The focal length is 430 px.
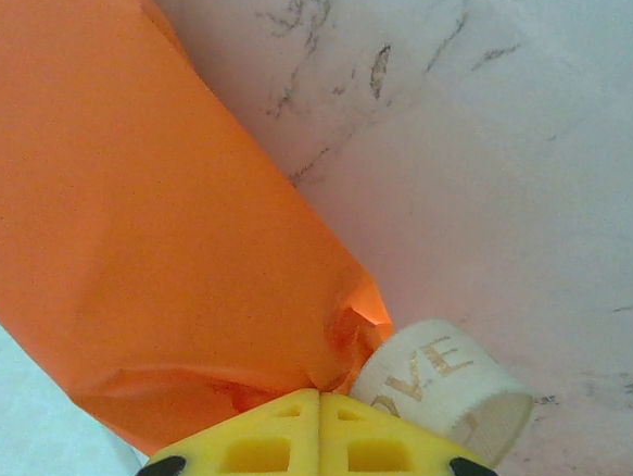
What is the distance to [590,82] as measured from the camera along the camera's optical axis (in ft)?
0.296

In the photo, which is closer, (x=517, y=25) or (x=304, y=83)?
(x=517, y=25)

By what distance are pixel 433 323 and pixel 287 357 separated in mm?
35

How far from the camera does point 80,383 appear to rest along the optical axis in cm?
9.7

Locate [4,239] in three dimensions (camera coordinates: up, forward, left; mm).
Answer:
(0, 105, 77)

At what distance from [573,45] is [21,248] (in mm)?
135

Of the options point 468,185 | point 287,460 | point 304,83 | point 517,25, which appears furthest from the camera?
point 304,83

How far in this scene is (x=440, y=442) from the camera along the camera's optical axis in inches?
2.67

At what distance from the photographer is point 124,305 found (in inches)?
4.02

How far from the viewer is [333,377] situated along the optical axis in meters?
0.100

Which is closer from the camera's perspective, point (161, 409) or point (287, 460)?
point (287, 460)

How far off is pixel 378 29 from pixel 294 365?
0.093 m

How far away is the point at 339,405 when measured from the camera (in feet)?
0.269

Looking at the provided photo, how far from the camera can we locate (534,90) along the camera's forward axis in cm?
9.8

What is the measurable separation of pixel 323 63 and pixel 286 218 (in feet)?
0.187

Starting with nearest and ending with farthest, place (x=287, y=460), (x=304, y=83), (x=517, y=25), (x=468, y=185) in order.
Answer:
(x=287, y=460) < (x=517, y=25) < (x=468, y=185) < (x=304, y=83)

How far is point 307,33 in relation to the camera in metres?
0.138

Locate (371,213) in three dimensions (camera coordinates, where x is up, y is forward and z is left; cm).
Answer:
(0.8, 14.5, -1.9)

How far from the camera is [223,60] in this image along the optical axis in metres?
0.172

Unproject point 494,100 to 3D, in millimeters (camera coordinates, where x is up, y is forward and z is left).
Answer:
(34, 105, -44)

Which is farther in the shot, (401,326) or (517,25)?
(401,326)

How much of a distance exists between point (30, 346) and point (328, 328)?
0.072 meters
